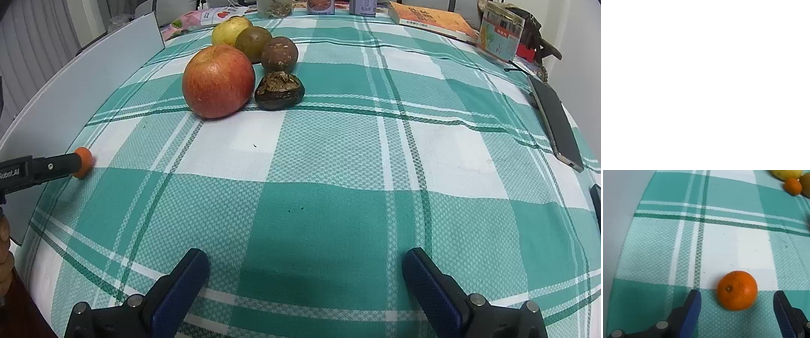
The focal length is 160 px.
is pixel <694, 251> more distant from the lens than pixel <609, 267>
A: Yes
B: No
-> A
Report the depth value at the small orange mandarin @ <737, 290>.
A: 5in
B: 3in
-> A
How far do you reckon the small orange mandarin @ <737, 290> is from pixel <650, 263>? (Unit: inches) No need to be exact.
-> 3in
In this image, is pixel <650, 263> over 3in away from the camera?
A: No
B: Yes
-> B
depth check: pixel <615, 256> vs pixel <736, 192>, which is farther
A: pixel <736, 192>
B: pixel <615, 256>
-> A
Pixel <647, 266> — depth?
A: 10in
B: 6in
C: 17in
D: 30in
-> B
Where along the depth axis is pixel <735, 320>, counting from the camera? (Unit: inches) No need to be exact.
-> 5in
